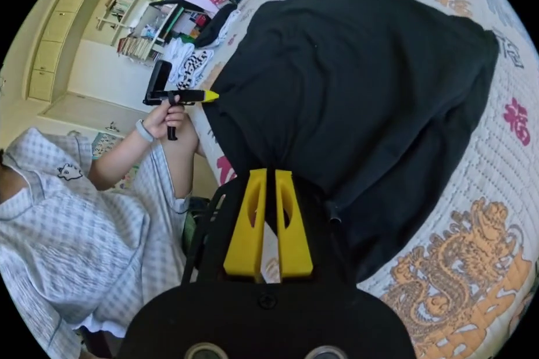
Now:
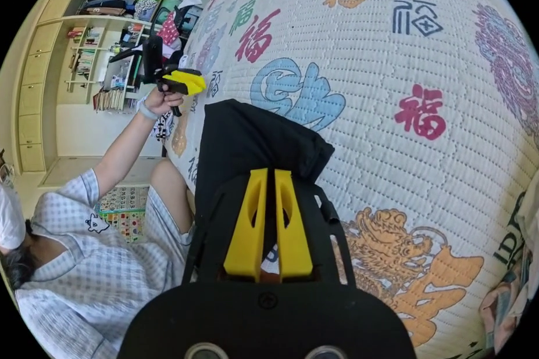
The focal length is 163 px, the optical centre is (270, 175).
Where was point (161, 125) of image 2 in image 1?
[188, 73]
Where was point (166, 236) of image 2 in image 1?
[156, 193]
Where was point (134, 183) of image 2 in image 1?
hidden
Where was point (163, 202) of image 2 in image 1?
[164, 155]
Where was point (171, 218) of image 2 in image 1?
[169, 176]
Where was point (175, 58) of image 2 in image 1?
[227, 11]
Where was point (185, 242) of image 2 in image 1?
[178, 209]
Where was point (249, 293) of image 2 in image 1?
on the gripper
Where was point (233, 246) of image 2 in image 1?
on the gripper
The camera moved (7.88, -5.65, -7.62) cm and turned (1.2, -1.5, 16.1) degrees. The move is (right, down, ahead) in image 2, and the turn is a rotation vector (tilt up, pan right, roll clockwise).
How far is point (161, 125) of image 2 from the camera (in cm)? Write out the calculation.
Match in image 1: (188, 73)
Lens distortion: too large to triangulate
Estimated depth ≈ 57.1 cm
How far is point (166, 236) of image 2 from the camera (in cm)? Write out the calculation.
Match in image 1: (156, 193)
Lens distortion: too large to triangulate
Estimated depth ≈ 42.3 cm
